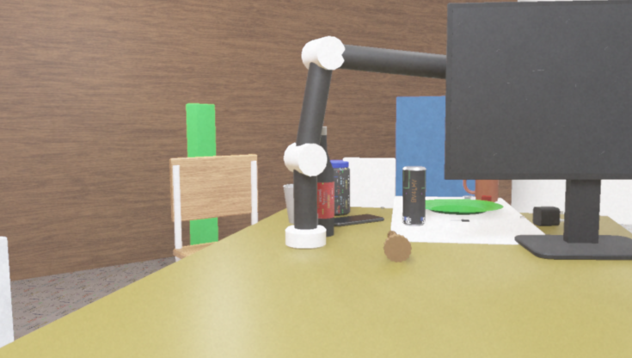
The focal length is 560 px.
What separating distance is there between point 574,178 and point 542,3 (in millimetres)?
322

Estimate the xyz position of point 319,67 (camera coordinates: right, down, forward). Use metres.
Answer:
(0.006, -0.211, 1.069)

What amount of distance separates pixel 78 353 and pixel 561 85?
2.941ft

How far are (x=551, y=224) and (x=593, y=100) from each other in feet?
1.171

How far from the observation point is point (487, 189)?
5.428 feet

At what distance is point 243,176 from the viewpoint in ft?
8.544

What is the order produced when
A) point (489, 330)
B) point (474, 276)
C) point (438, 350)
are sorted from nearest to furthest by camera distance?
1. point (438, 350)
2. point (489, 330)
3. point (474, 276)

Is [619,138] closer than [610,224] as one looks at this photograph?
Yes

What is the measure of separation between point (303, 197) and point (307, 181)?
3.2 centimetres

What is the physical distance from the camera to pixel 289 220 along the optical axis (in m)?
1.354

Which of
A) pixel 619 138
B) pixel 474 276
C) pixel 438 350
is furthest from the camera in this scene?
pixel 619 138

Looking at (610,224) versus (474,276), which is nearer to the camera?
(474,276)

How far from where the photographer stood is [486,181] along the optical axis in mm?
1653

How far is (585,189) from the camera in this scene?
3.476 ft

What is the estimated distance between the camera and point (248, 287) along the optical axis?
2.749 ft

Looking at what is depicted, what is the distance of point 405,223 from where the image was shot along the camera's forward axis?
1.302m

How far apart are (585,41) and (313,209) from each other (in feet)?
1.897

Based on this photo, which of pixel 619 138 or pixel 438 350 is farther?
pixel 619 138

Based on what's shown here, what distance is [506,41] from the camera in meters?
1.030

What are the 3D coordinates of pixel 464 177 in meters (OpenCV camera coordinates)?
(0.278, -0.002, 1.060)

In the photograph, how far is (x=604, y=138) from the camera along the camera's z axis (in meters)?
1.038

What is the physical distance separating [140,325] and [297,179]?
47.2 cm

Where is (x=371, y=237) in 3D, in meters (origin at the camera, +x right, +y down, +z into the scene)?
(0.115, 0.123, 1.180)
